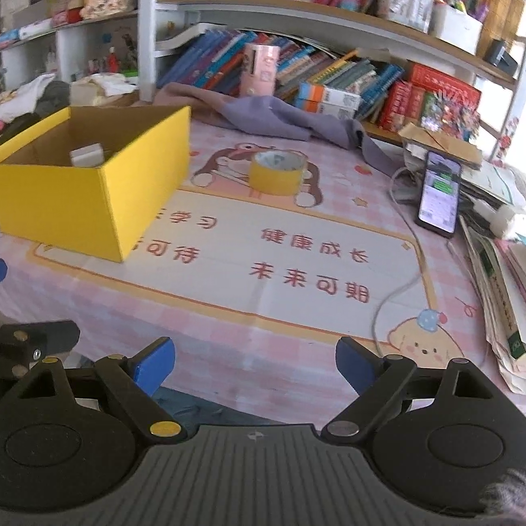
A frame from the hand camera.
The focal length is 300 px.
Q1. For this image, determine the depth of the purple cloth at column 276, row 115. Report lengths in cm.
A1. That's 59.2 cm.

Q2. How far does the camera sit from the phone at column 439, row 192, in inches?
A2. Roughly 17.1 in from the viewpoint.

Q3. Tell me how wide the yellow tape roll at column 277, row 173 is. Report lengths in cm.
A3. I'd say 8.0 cm.

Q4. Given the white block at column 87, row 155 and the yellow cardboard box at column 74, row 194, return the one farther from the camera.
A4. The white block is further.

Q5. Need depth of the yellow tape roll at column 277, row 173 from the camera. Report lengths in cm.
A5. Close to 41.1 cm.

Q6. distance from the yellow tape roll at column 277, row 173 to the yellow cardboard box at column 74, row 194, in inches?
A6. About 10.6 in.

